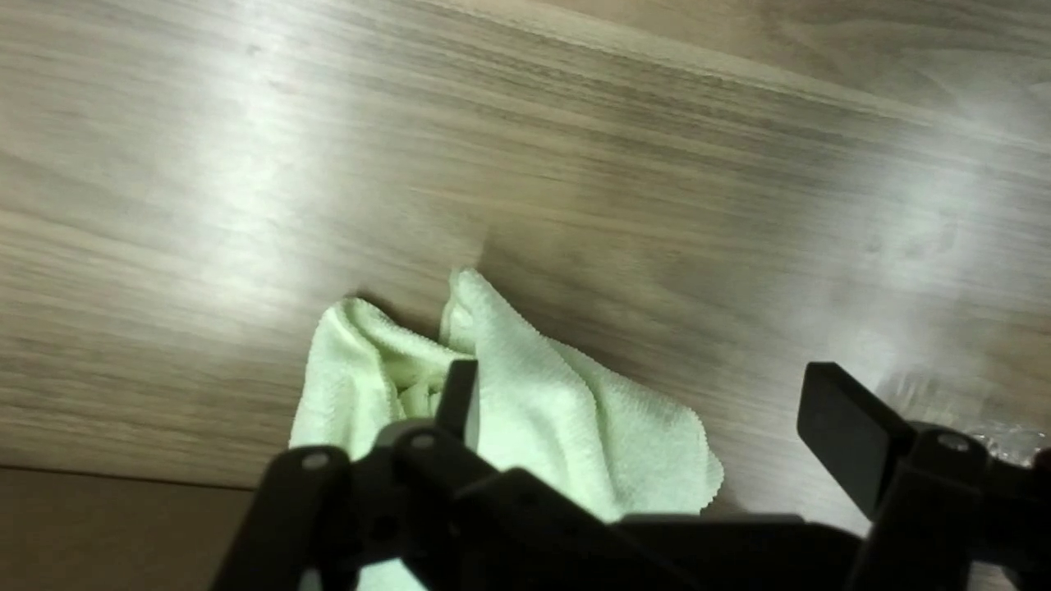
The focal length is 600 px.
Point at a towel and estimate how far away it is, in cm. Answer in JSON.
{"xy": [608, 440], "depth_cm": 24.3}
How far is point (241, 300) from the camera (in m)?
0.283
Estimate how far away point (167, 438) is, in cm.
29.8
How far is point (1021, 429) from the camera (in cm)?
33.6
